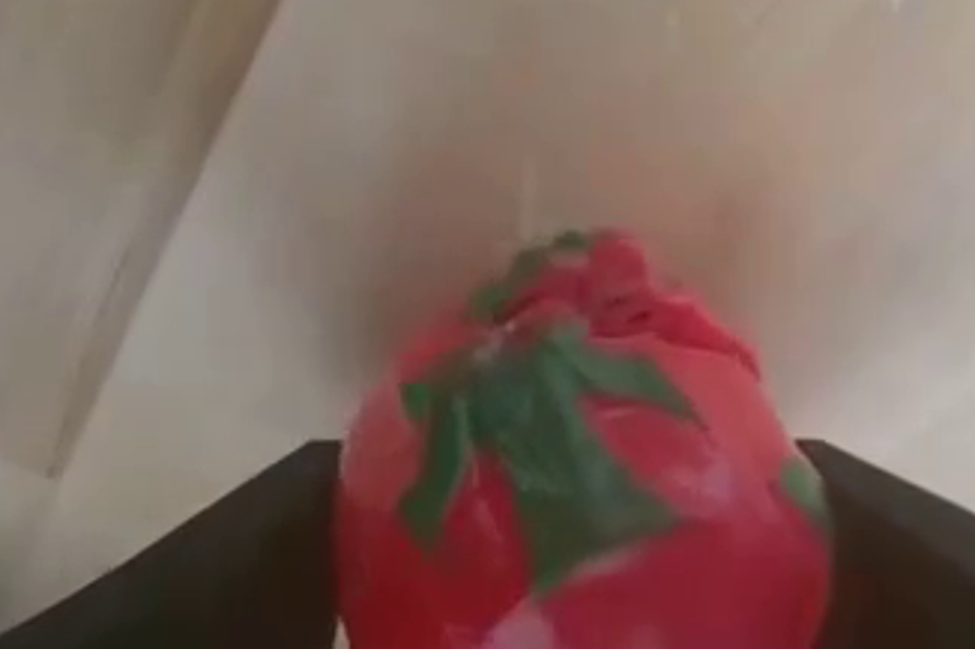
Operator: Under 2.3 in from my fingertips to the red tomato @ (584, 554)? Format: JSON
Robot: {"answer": true}
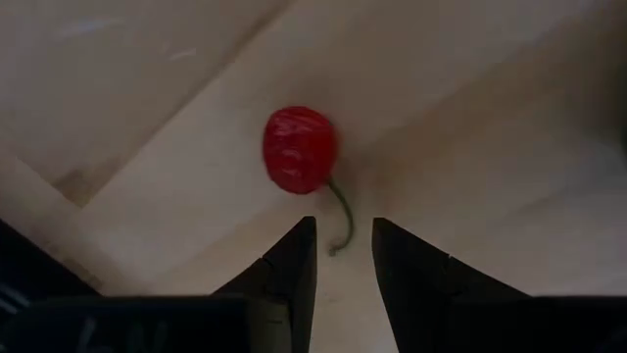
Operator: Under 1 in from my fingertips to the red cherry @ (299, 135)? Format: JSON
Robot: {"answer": false}
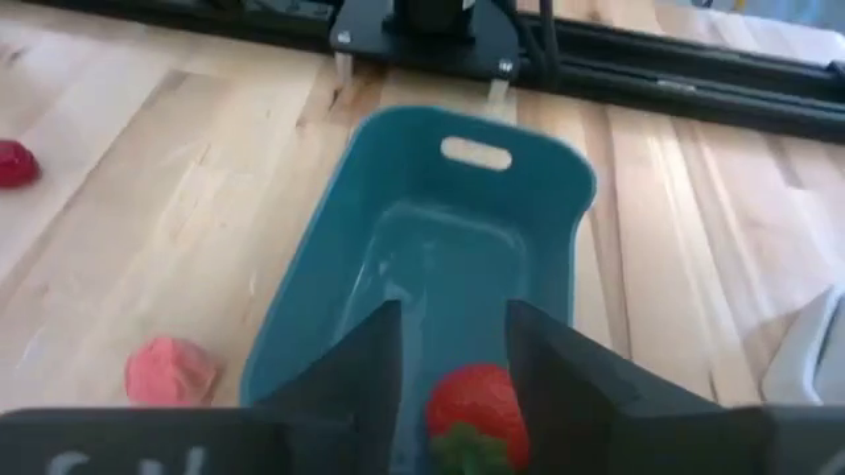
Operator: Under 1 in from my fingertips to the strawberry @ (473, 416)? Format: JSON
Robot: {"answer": false}
